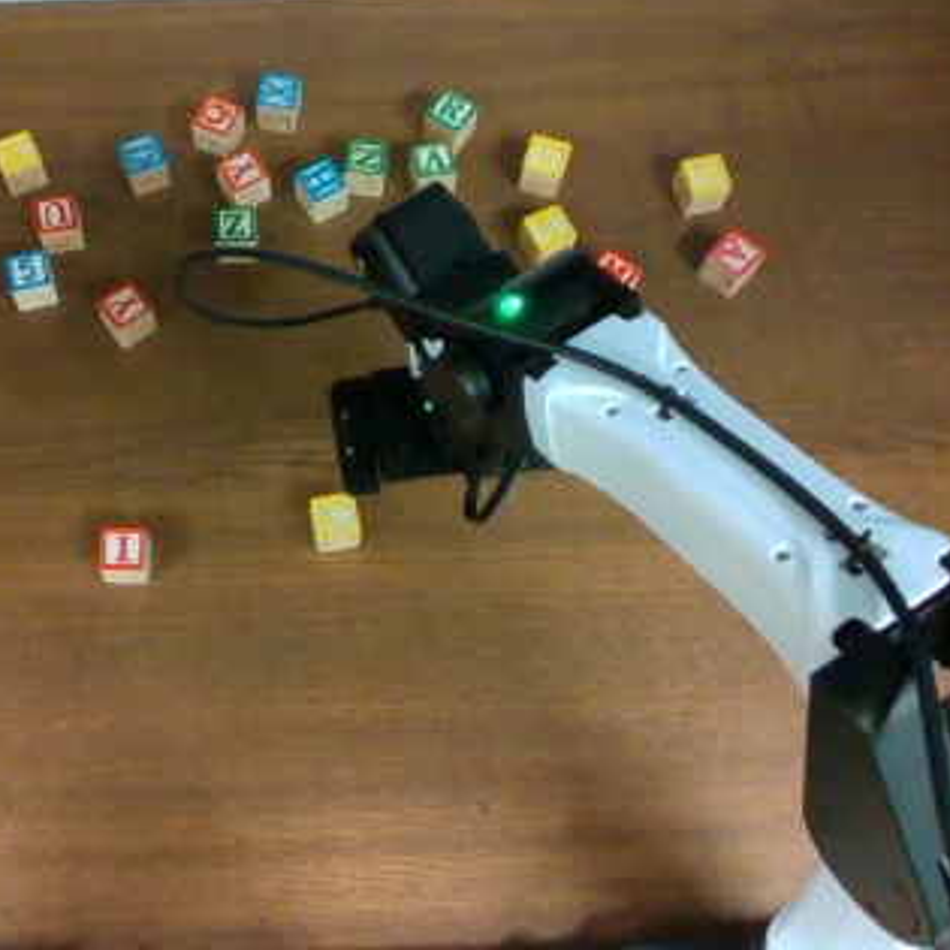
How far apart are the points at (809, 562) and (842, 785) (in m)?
0.07
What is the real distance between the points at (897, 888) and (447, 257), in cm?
33.1
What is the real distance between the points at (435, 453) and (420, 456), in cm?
0.9
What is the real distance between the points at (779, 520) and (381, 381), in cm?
31.1
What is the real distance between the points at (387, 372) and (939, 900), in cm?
40.0
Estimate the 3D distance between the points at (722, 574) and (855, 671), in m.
0.08
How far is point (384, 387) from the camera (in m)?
0.77
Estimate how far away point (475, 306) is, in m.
0.61
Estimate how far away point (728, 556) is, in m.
0.51
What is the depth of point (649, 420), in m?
0.54
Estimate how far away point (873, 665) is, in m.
0.44
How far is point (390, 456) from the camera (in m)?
0.76
